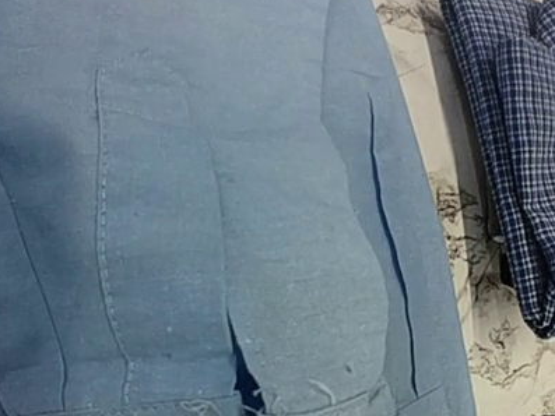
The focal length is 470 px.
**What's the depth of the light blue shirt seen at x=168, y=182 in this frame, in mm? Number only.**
152

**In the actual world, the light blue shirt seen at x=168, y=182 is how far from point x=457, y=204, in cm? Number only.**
17.3

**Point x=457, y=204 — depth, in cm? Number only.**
25.6

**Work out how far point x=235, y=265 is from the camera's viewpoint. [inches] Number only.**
6.3

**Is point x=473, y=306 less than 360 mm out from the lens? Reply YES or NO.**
YES

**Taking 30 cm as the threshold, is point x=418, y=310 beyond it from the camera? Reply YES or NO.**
NO

